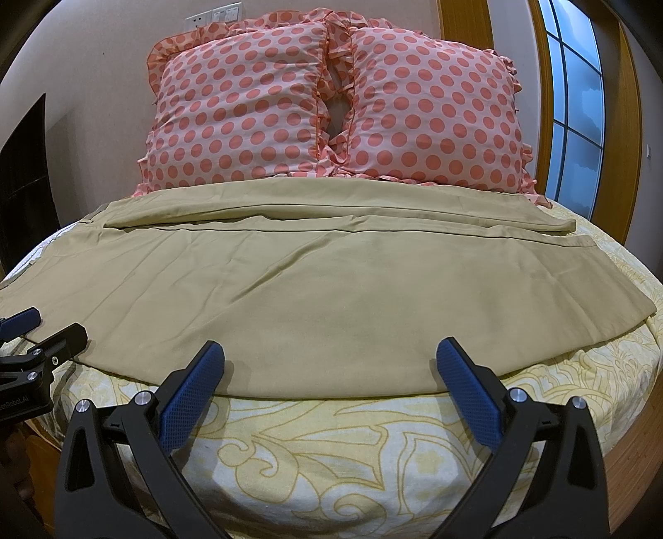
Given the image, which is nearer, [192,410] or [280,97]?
[192,410]

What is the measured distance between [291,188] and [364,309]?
256mm

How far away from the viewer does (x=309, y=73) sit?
1.481ft

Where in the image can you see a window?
(580, 112)

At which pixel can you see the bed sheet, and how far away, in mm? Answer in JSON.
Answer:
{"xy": [332, 448], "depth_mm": 84}

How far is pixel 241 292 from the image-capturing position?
162 millimetres

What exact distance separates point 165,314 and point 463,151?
0.57m

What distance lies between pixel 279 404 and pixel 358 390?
37mm

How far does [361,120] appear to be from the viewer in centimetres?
50.1

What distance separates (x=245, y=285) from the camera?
0.556ft

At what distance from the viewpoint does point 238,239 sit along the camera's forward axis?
23.4cm

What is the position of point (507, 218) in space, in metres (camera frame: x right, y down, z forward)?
(0.252, -0.076, 0.297)

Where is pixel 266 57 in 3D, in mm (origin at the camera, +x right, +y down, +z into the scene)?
(-148, -488, 419)

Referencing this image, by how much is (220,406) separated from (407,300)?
12.5cm

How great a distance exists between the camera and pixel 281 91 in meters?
0.45

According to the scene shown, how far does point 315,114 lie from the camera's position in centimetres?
49.7

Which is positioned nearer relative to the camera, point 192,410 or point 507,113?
point 192,410

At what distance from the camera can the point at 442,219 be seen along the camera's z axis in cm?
28.5
